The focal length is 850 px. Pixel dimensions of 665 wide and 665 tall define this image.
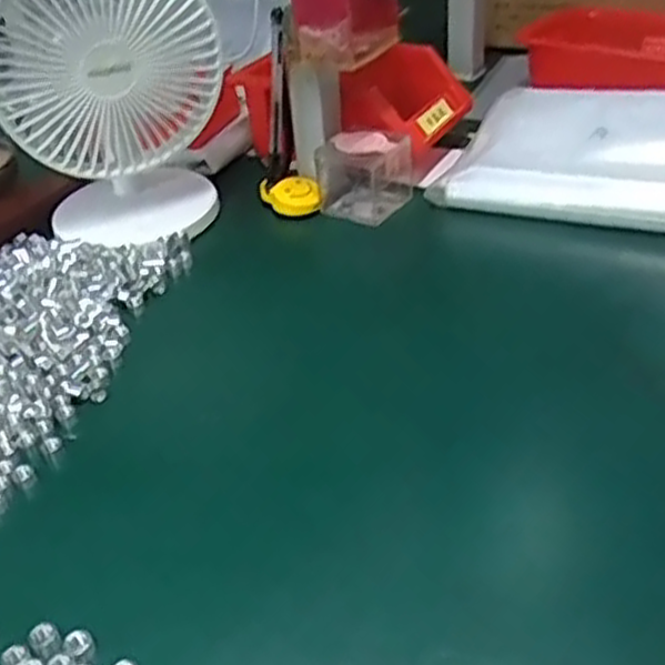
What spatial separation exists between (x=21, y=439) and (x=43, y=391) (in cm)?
4.1

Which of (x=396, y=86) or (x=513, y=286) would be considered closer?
(x=513, y=286)

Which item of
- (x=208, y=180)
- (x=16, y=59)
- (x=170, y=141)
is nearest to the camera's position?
(x=16, y=59)

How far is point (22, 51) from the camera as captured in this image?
0.594 meters

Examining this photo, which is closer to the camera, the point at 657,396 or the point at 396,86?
the point at 657,396

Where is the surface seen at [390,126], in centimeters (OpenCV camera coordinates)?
(4.8, -17.3, 71.6)

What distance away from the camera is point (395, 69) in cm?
78.6

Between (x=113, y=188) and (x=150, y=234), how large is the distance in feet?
0.320

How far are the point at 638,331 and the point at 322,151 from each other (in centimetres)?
28.0

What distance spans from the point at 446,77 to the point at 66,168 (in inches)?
14.16

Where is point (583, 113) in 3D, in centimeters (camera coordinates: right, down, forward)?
(20.1, -17.6, 69.3)

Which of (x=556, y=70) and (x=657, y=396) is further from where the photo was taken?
(x=556, y=70)

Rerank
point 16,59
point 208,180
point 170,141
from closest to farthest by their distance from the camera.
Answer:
point 16,59, point 170,141, point 208,180

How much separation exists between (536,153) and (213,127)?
12.93 inches

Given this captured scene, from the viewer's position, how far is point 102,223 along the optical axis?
702 millimetres

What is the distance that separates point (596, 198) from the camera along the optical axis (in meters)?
0.616

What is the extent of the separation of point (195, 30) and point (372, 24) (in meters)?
0.132

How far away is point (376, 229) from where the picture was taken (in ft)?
2.283

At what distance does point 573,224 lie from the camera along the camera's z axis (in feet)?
2.092

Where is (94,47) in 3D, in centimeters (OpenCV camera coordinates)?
(-17.0, -20.4, 59.8)

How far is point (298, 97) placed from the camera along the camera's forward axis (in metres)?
0.691

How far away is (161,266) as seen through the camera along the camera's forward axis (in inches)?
25.23

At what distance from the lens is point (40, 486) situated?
47.2 cm
